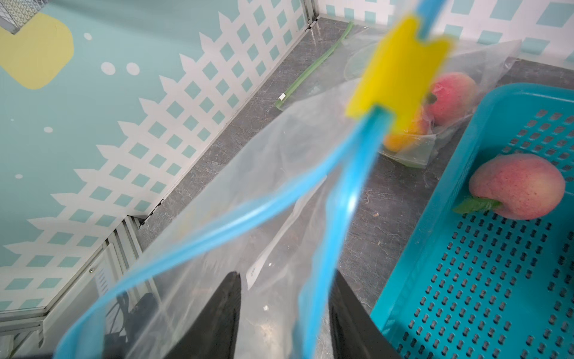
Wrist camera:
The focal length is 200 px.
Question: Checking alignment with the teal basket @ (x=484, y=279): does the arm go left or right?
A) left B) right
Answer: B

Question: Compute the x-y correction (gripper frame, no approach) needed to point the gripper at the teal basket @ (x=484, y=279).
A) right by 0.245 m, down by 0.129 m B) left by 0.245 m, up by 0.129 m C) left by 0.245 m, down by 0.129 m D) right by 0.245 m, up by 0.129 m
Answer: A

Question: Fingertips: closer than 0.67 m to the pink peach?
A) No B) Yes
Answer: B

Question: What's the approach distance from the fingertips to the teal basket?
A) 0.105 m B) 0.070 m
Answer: A

